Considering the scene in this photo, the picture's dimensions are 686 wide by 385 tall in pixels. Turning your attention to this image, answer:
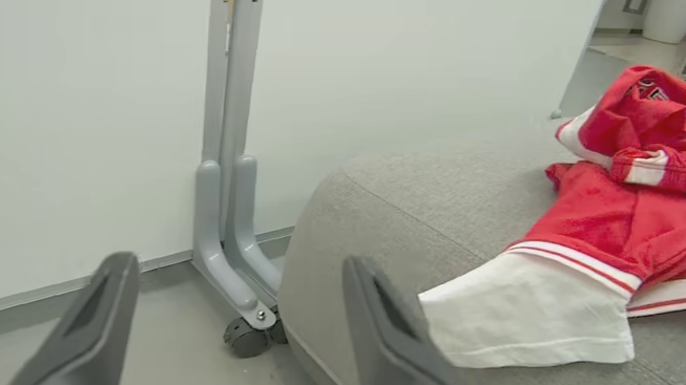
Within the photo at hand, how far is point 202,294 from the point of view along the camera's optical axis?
83.7cm

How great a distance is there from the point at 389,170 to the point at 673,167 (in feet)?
0.796

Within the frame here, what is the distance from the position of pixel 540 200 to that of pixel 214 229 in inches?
18.89

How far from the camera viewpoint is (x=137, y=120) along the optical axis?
26.12 inches

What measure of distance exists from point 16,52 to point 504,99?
101.2cm

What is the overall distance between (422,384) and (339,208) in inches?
19.77

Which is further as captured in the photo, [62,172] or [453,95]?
[453,95]

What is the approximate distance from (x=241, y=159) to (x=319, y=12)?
0.811 ft

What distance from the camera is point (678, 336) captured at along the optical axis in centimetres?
40.1

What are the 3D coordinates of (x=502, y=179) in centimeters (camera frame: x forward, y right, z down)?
(57.1, 15.8, -1.1)

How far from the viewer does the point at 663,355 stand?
39.3cm

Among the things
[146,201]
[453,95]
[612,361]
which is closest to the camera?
[612,361]

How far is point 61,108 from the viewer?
0.585m

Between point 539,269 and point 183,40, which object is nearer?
point 539,269

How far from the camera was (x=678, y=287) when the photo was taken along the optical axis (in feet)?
1.320

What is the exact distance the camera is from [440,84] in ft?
3.526

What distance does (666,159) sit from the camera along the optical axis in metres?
0.449

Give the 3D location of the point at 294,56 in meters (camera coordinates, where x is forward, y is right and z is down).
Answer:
(0.804, -0.073, -0.207)

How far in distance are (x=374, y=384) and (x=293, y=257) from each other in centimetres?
55.1

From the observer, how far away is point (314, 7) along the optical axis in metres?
0.790

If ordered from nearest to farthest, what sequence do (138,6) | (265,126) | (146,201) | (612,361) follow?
(612,361)
(138,6)
(146,201)
(265,126)

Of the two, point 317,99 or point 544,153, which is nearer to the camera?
point 544,153

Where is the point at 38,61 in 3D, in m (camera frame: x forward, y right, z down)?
(0.546, -0.345, -0.156)
